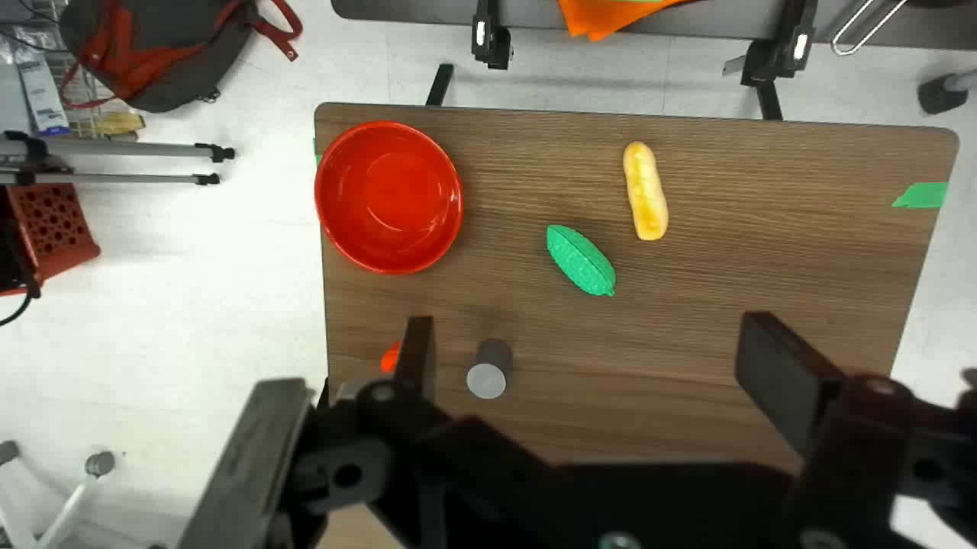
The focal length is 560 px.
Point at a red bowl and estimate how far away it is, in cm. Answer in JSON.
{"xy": [389, 197], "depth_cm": 62.8}
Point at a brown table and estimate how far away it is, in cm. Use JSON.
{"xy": [801, 252], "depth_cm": 57.2}
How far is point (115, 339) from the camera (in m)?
1.60
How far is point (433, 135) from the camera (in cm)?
59.9
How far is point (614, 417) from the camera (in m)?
0.67
